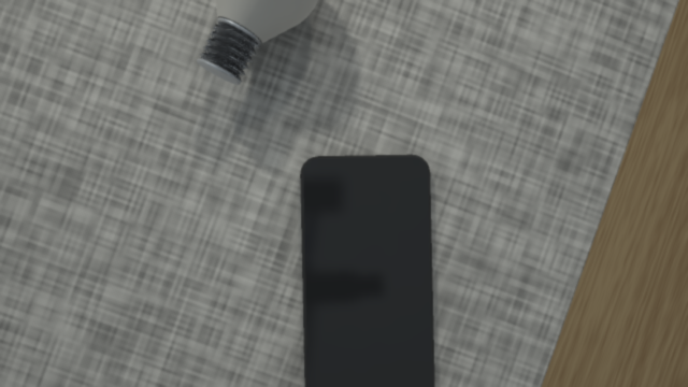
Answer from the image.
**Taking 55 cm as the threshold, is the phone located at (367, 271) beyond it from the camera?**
No.

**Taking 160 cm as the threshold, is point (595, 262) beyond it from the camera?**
No.

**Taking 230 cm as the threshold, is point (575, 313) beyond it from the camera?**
No.

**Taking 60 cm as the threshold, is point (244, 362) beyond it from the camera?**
No.

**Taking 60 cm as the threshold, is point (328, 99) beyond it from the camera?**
No.

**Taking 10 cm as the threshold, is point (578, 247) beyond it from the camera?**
Yes.

